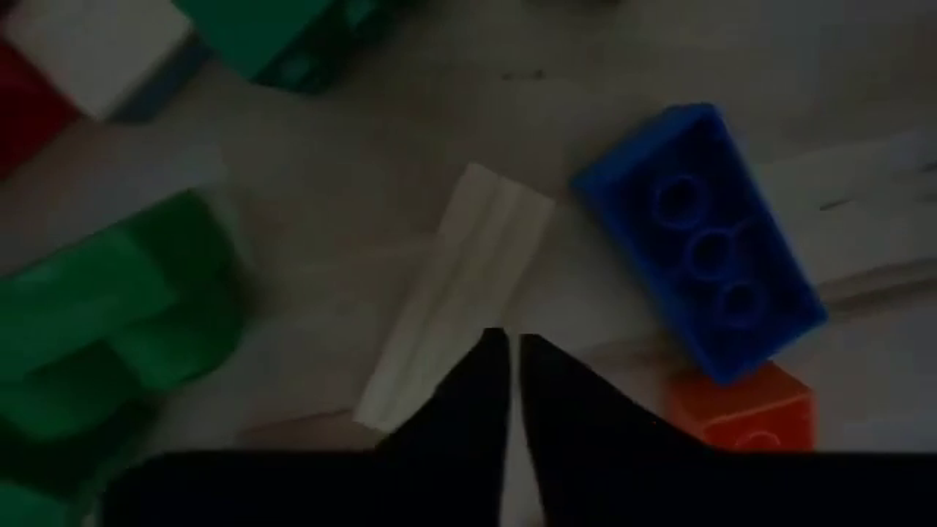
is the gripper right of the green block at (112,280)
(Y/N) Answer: Y
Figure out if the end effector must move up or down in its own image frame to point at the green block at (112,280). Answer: In the camera picture, the vertical way to aim at the green block at (112,280) is up.
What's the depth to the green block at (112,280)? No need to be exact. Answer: The green block at (112,280) sits 10 centimetres from the camera.
